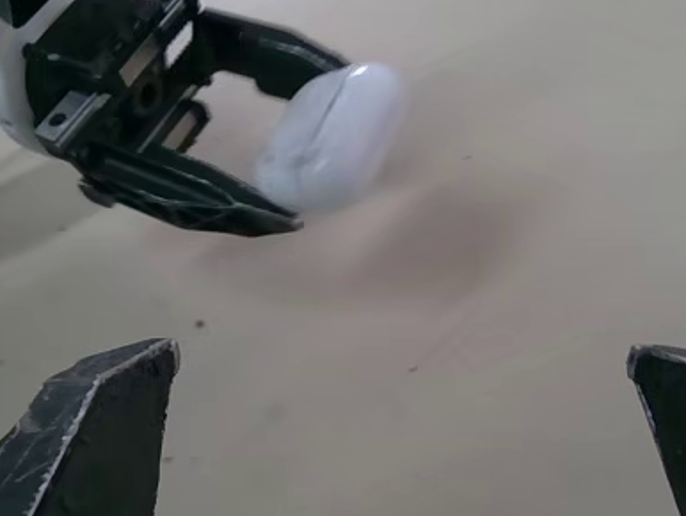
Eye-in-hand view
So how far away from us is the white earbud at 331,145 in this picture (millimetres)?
It's about 208 mm away.
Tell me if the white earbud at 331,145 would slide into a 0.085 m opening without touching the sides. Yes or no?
Yes.
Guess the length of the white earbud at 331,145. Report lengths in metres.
0.051 m end to end.
